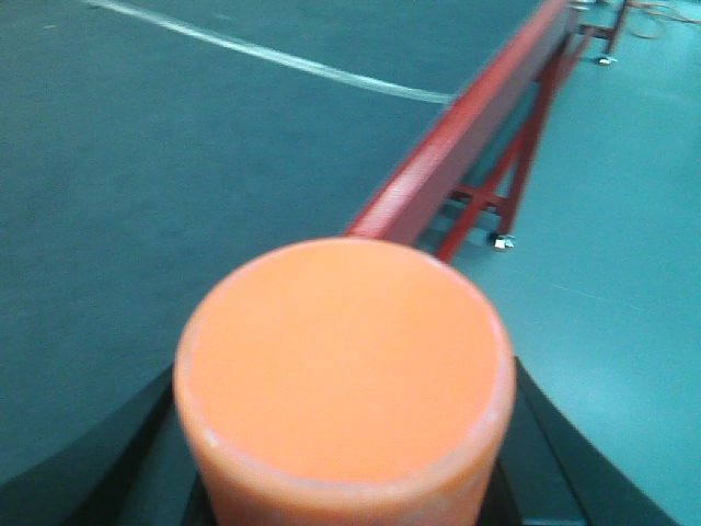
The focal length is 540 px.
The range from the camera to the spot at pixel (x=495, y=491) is 0.082 m.
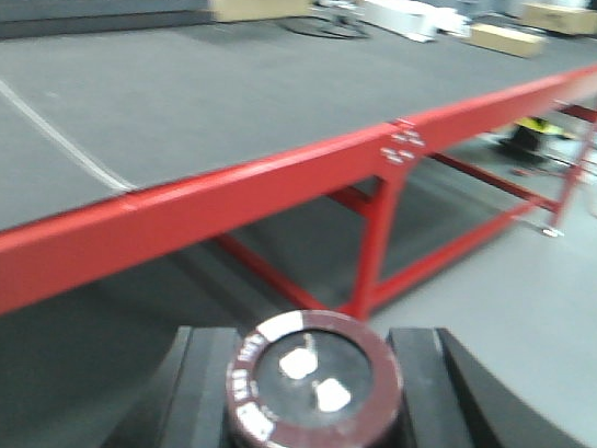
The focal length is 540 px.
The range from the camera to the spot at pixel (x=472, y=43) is 1.708 m.
